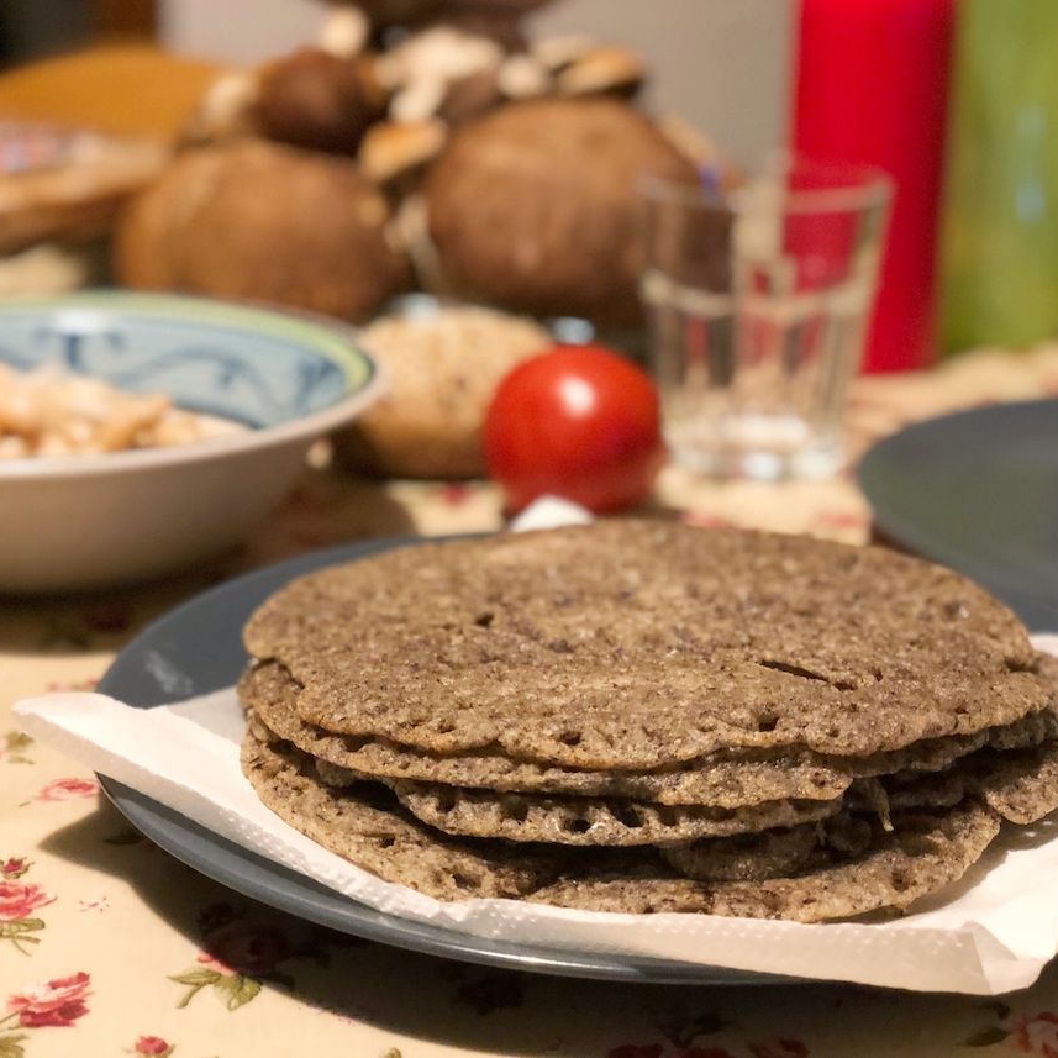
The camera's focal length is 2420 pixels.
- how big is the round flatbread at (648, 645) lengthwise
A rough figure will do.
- Approximately 19 centimeters
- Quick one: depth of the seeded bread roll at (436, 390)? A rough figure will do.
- Approximately 81 centimeters
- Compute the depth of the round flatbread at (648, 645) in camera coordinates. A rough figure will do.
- Approximately 59 centimeters
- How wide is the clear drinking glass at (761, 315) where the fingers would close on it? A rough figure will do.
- Approximately 8 centimeters
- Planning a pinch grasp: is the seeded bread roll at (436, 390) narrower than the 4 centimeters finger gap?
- No
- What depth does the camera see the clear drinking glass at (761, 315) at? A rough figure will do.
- Approximately 87 centimeters
